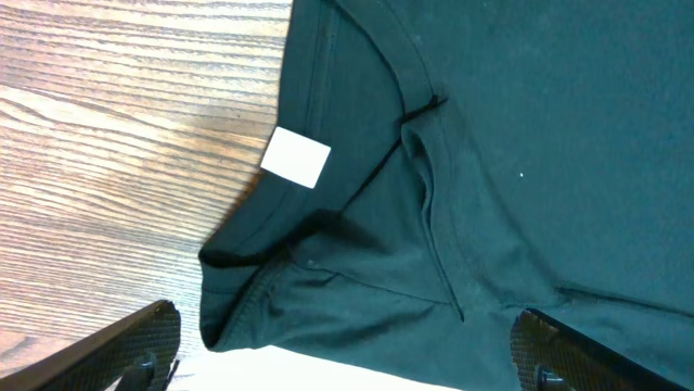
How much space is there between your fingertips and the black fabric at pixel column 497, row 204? 0.178 m away.
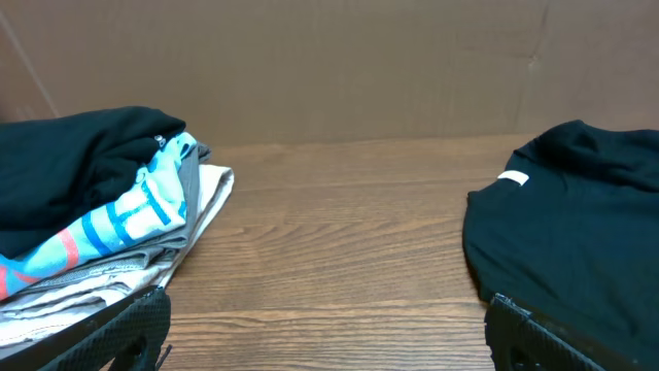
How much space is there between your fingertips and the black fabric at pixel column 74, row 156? 0.337 m away.
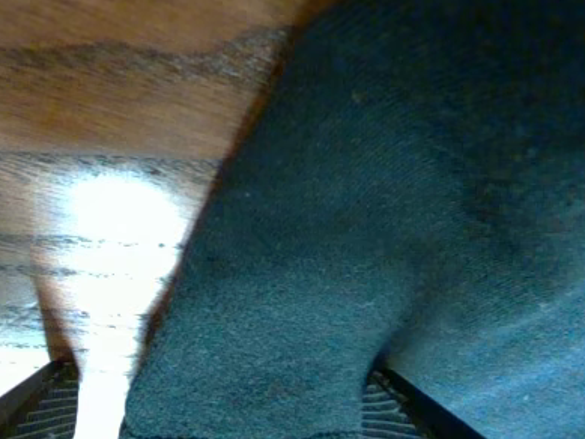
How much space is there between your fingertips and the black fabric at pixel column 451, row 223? 0.052 m away.
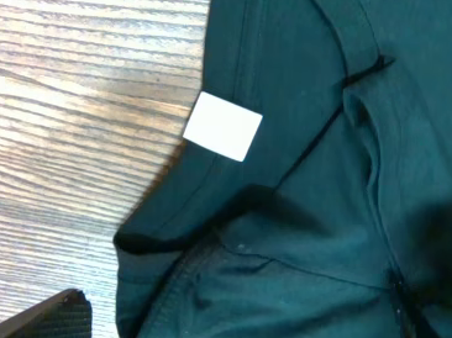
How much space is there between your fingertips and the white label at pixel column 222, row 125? 0.138 m away.
